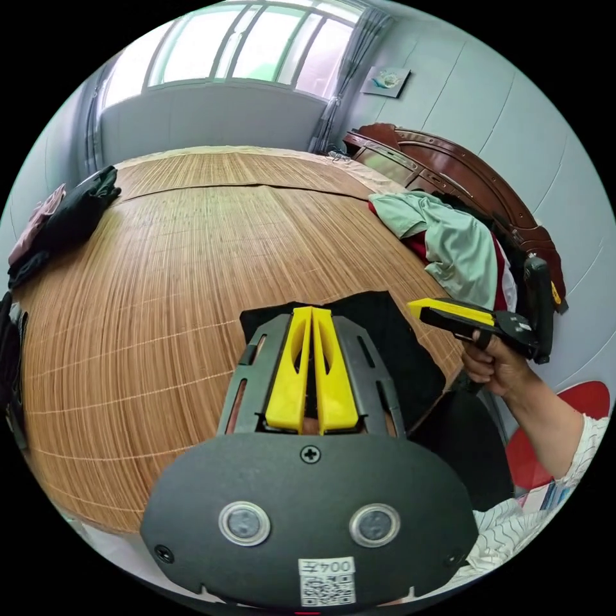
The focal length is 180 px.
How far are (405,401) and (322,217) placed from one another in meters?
0.459

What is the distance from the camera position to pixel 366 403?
0.065 metres

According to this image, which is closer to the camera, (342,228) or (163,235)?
(163,235)

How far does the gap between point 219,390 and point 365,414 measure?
0.538 ft

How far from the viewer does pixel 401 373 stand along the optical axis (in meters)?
0.219

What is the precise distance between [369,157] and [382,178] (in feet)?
1.157

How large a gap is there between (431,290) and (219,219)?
539 mm

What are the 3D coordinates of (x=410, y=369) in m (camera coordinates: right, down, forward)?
(0.142, 0.079, 0.225)

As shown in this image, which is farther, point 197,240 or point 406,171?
point 406,171

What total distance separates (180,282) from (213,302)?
66mm

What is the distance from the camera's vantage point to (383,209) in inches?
21.73

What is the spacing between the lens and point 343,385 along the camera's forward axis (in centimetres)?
7.3

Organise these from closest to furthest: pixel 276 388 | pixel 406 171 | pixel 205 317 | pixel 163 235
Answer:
pixel 276 388, pixel 205 317, pixel 163 235, pixel 406 171

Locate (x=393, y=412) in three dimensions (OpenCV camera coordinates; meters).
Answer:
(0.033, 0.040, 0.062)

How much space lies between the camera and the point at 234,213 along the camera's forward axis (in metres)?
0.355

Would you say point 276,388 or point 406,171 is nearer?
point 276,388

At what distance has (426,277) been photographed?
0.443 meters

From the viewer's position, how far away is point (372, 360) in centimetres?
8.3

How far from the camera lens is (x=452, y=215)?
41.9 centimetres

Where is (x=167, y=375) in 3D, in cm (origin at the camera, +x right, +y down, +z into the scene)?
(-15.6, 6.8, 15.6)

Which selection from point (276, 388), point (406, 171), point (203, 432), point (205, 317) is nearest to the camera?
point (276, 388)

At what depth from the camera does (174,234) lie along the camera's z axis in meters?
0.271

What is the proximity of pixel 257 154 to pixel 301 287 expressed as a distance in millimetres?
1023
